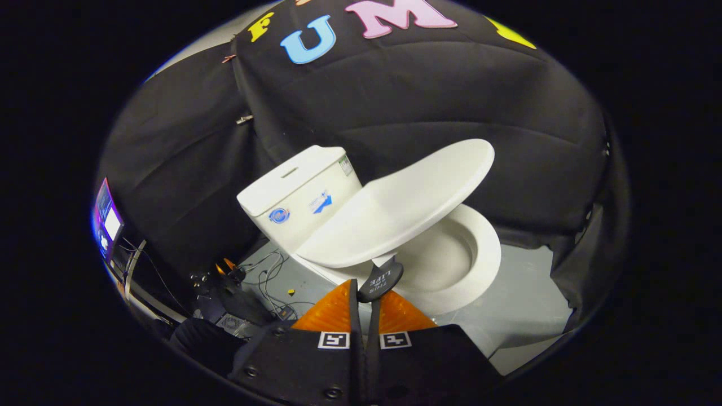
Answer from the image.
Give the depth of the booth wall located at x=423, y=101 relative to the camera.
50.1 centimeters

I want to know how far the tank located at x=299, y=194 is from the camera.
50.0 centimeters

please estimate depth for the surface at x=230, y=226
98.2 centimeters

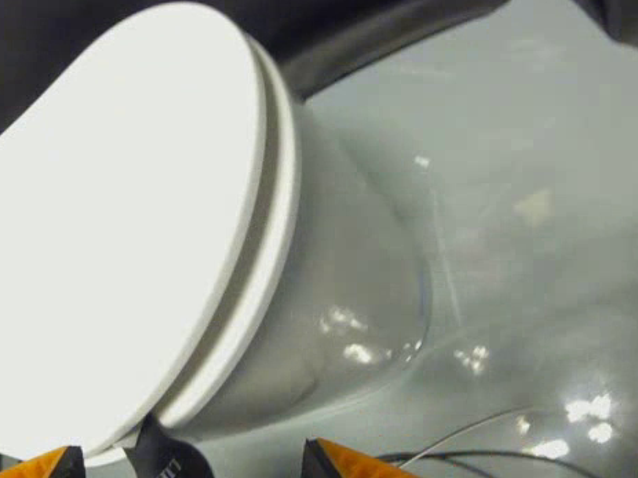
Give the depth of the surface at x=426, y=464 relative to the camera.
43.7 centimeters

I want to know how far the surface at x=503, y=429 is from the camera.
42.1 centimeters

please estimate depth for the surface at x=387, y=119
59.5 centimeters

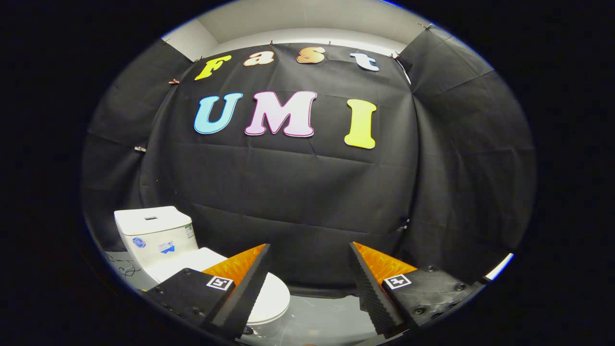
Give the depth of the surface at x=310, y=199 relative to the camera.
73.8 centimeters

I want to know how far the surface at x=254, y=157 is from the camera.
75.2 centimeters

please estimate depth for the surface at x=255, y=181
74.2 centimeters

